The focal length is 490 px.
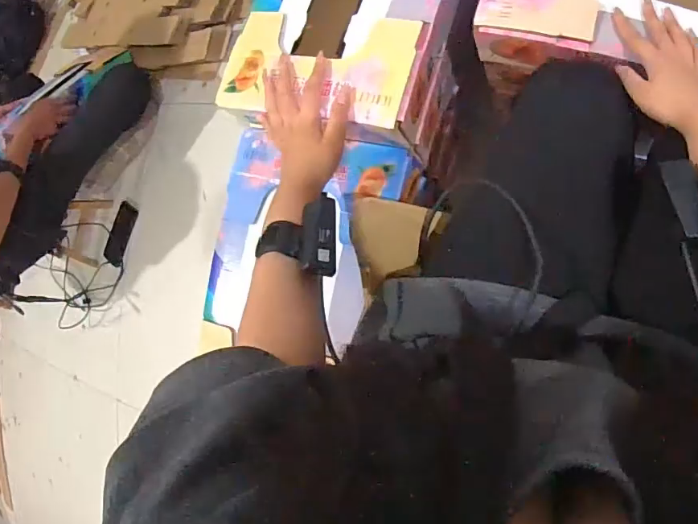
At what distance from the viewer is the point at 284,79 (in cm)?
54.3

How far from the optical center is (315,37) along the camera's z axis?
0.64 meters

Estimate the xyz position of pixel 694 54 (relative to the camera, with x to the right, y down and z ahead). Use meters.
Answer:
(0.336, -0.225, 0.382)

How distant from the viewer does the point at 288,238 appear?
18.66 inches

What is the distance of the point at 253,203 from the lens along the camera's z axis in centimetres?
65.9

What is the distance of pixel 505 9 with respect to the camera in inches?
18.51

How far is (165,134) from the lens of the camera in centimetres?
121.3

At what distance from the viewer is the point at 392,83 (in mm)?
507

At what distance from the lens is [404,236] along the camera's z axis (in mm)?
517

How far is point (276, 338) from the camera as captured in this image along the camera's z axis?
414mm
